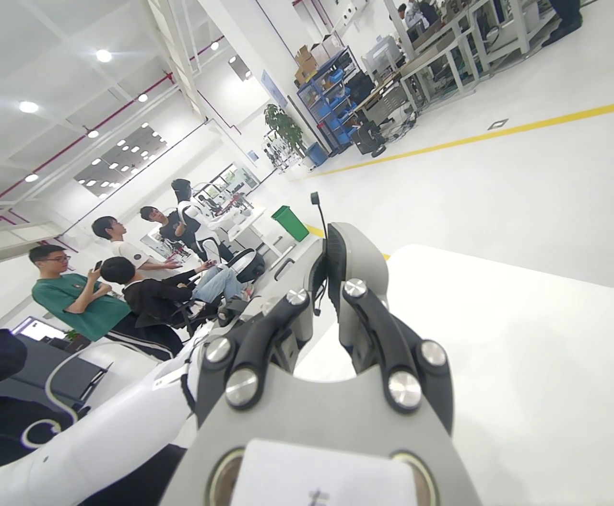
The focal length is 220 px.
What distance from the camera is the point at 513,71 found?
2.474 m

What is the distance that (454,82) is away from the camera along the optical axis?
10.648 feet

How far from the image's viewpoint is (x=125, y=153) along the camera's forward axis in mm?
5575

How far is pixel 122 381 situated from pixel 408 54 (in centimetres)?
665.6

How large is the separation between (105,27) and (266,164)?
3.835 metres

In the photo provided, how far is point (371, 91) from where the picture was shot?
3.856 meters

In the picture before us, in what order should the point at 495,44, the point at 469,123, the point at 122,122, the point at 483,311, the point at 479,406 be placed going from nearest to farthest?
the point at 479,406
the point at 483,311
the point at 469,123
the point at 495,44
the point at 122,122

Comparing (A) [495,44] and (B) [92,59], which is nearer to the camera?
(A) [495,44]

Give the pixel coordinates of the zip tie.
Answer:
(314, 199)

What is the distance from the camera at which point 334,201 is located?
315.7 cm

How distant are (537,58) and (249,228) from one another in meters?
3.872

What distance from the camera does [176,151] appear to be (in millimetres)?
5903

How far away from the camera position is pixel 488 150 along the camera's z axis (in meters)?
1.766

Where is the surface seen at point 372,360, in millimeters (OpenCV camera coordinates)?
(16, 43, 73)

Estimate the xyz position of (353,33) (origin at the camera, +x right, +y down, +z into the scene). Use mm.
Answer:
(608, -4442, 4676)

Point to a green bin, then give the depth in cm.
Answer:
(291,223), 273.1 cm

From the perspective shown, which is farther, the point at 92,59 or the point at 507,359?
the point at 92,59

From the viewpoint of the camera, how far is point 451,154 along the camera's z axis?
2.067 meters

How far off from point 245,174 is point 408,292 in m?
6.686
